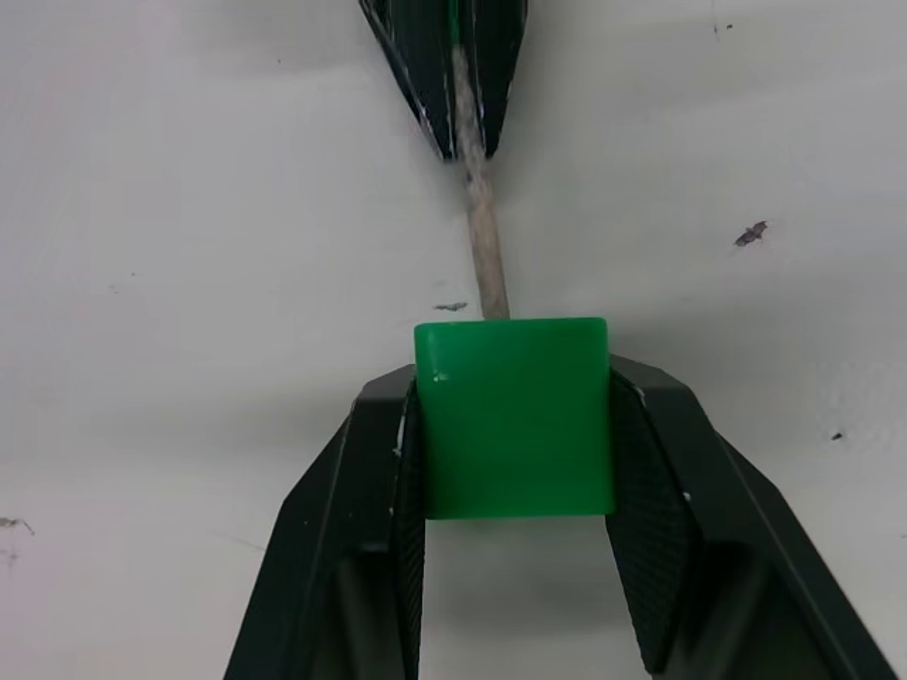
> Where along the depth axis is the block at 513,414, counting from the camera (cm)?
8.0
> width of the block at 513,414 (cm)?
2.6
